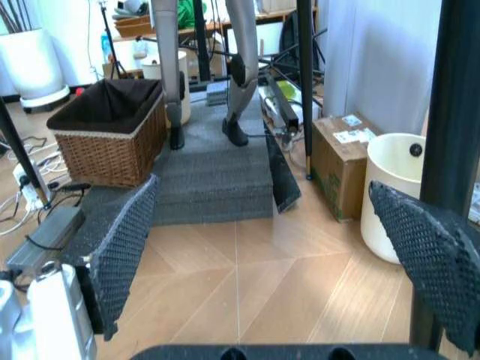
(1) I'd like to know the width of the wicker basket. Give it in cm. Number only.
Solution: 48.9
